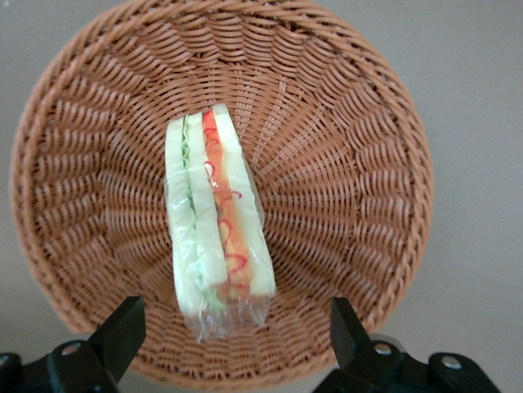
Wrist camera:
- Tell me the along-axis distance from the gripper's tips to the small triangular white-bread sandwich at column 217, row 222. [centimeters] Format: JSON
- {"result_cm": 1.2}
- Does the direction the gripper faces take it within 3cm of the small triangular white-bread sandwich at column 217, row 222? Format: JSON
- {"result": false}
